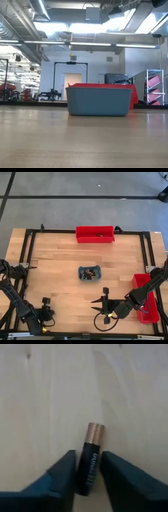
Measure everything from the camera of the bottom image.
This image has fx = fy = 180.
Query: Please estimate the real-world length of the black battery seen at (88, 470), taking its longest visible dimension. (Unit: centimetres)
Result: 3.7 centimetres.
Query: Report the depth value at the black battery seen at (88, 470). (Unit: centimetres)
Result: 8.9 centimetres.
